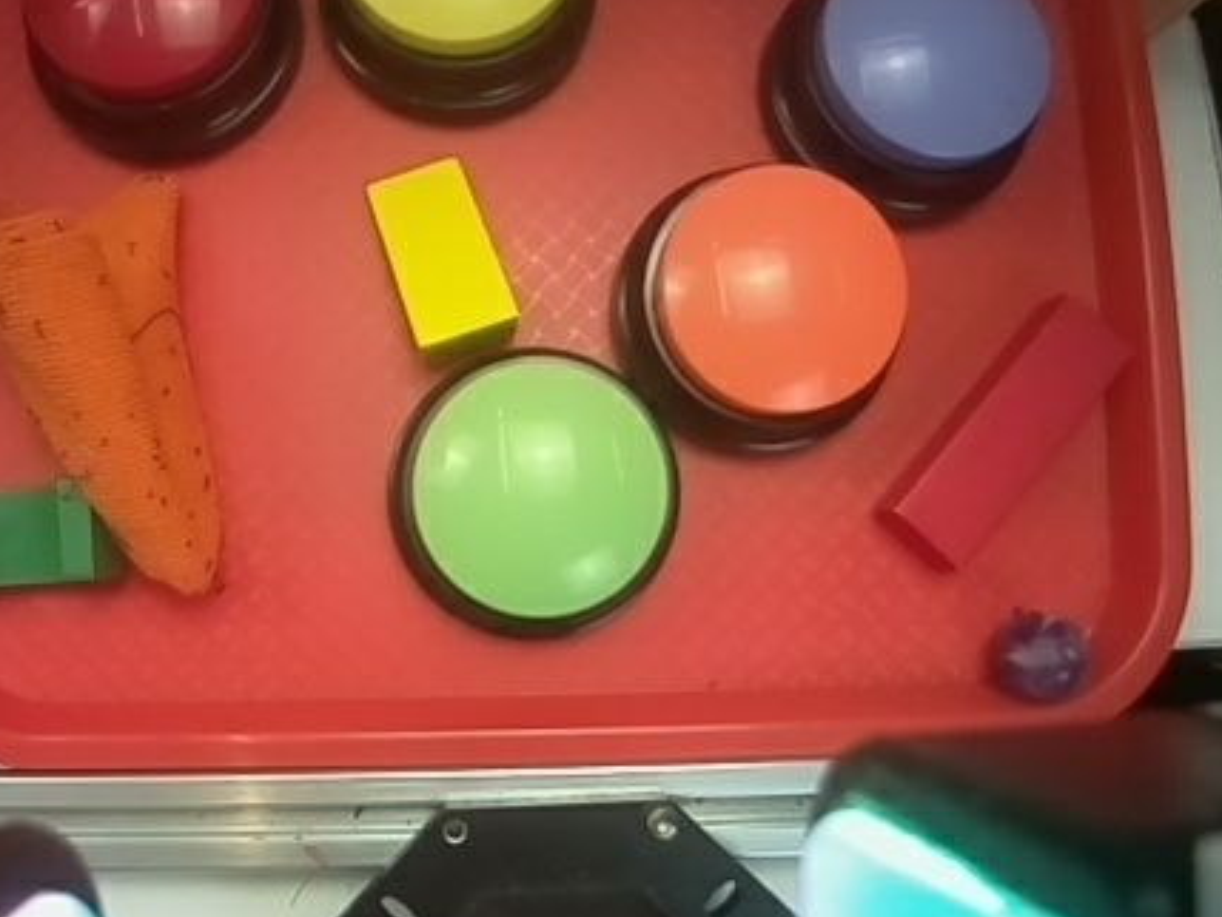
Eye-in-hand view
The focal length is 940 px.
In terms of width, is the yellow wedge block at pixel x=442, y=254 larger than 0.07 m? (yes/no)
no

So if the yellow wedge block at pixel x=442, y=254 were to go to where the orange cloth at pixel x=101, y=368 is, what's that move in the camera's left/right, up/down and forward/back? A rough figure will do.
0.09 m left, 0.04 m down, 0.04 m back

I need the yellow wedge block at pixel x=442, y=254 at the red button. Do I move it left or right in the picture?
left

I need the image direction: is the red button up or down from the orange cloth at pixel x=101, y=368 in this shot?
up

